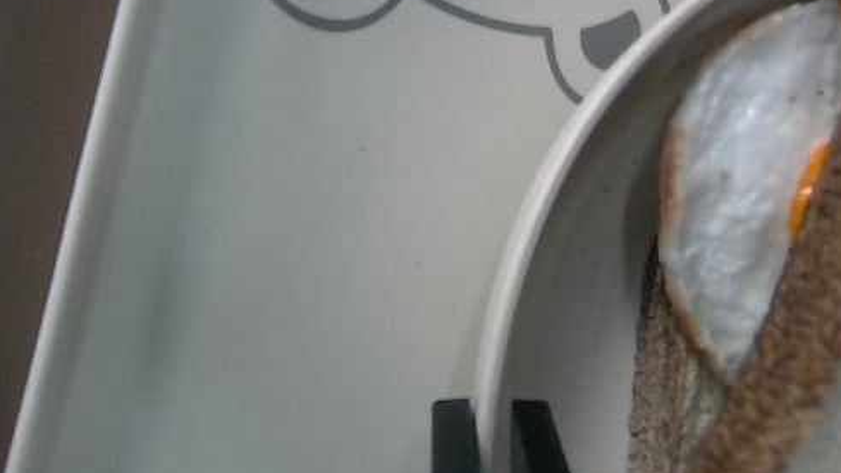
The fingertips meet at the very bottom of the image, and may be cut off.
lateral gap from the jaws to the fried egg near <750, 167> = 4.9 centimeters to the right
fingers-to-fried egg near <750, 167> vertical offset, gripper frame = 5.8 centimeters up
